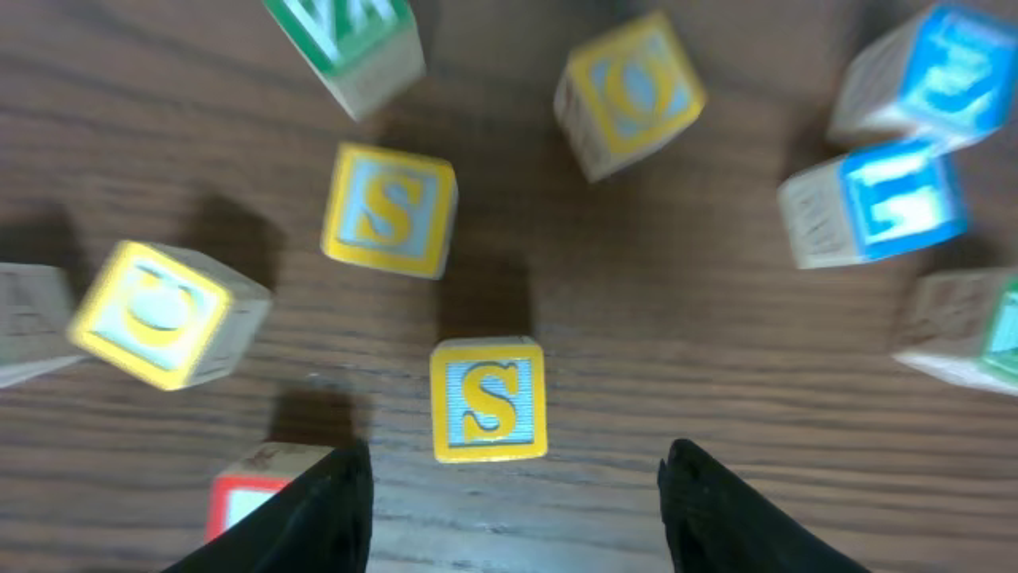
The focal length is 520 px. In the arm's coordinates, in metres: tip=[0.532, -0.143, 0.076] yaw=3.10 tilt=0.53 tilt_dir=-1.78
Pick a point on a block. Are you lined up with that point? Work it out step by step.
Block: at (489, 424)
Where the gripper would land: (493, 425)
Offset right in the image ≈ -0.001 m
Offset up in the image ≈ 0.001 m
Image right, in the arm's axes = (cos(yaw), sin(yaw)) = (cos(3.10), sin(3.10)) = (-0.999, 0.042)
Image up, in the arm's axes = (-sin(yaw), cos(yaw)) = (-0.042, -0.999)
Move = offset right × image right + offset up × image up = -0.001 × (-0.999, 0.042) + 0.001 × (-0.042, -0.999) = (0.001, -0.001) m
Goal = tip + move = (0.532, -0.143) + (0.001, -0.001) = (0.533, -0.144) m
Length of the move = √(0.001² + (-0.001)²) = 0.001 m
Lined up (within 0.02 m)? 0.001 < 0.02, so yes
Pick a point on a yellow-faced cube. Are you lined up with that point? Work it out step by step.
Yellow-faced cube: at (630, 97)
Where the gripper would land: (493, 425)
Offset right in the image ≈ 0.036 m
Offset up in the image ≈ 0.089 m
Image right, in the arm's axes = (cos(yaw), sin(yaw)) = (cos(3.10), sin(3.10)) = (-0.999, 0.042)
Image up, in the arm's axes = (-sin(yaw), cos(yaw)) = (-0.042, -0.999)
Move = offset right × image right + offset up × image up = 0.036 × (-0.999, 0.042) + 0.089 × (-0.042, -0.999) = (-0.040, -0.087) m
Goal = tip + move = (0.532, -0.143) + (-0.040, -0.087) = (0.492, -0.230) m
Length of the move = √((-0.040)² + (-0.087)²) = 0.096 m
Lined up (within 0.02 m)? 0.096 ≥ 0.02, so no
